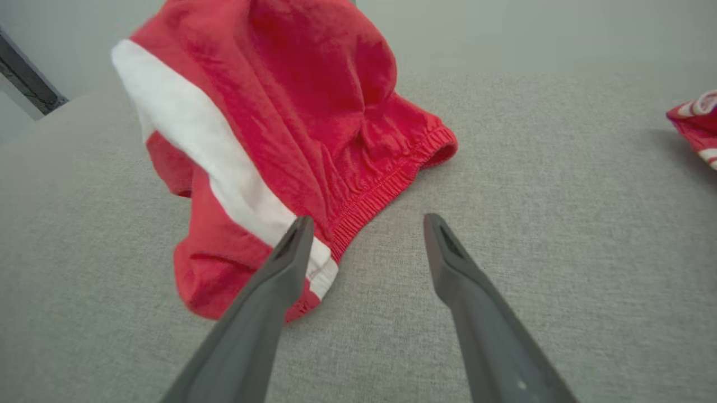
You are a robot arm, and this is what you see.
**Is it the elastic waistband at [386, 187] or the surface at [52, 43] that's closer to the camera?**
the elastic waistband at [386, 187]

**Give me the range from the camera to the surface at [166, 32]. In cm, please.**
11.1 cm

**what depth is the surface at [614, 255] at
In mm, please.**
152 mm

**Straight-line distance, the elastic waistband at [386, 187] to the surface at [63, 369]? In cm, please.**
23.4 cm

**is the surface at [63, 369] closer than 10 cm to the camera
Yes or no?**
no

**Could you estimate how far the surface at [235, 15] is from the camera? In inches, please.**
4.6 in

